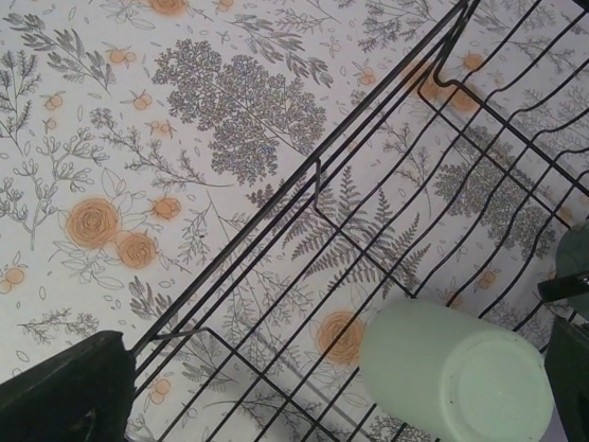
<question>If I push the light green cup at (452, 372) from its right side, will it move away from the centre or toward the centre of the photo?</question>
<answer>Toward the centre</answer>
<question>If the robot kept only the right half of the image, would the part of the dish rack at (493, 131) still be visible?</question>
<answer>Yes</answer>
